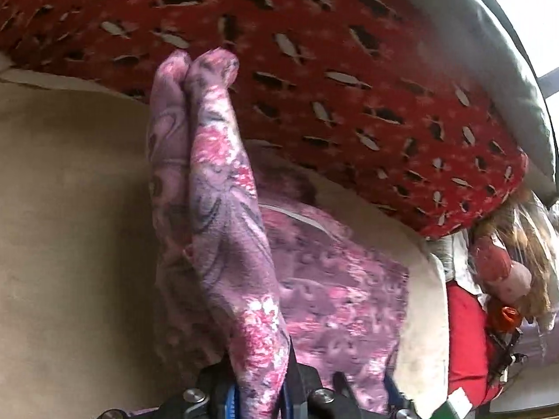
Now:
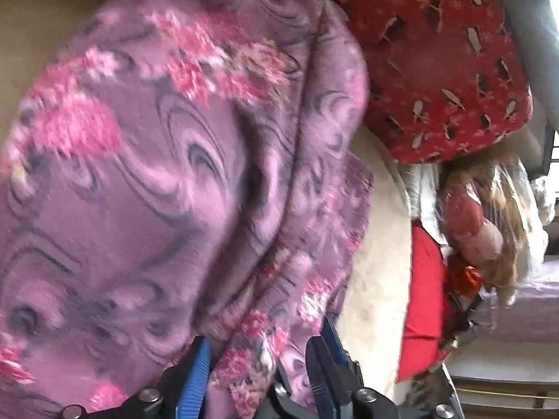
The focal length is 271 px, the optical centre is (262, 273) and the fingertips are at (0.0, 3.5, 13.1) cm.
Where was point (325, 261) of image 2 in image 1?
[380, 337]
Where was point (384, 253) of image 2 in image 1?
[424, 320]
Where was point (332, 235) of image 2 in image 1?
[384, 320]
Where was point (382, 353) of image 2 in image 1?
[430, 393]
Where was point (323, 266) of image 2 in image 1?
[379, 340]
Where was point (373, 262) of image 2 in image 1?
[415, 329]
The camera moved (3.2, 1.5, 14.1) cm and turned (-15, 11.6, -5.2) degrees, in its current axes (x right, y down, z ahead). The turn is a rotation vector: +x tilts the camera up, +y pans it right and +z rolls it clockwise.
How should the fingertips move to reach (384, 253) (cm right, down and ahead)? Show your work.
Same point in image 1: (424, 320)
Lens distortion: too large to triangulate
Estimated depth ≈ 33.0 cm
Right of the camera ≈ 16.1 cm
Down from the camera ≈ -2.6 cm
From the fingertips = (right, down, depth) − fingertips = (16.1, -2.6, 33.0) − (0.0, 3.5, 13.1) = (16.1, -6.1, 19.9) cm
Would closing now pinch that exact spot? no
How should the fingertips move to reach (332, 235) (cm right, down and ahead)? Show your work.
Same point in image 1: (384, 320)
Lens distortion: too large to triangulate
Estimated depth ≈ 21.7 cm
Right of the camera ≈ 5.8 cm
Down from the camera ≈ -3.1 cm
From the fingertips = (right, down, depth) − fingertips = (5.8, -3.1, 21.7) − (0.0, 3.5, 13.1) = (5.8, -6.6, 8.6) cm
Would closing now pinch that exact spot? no
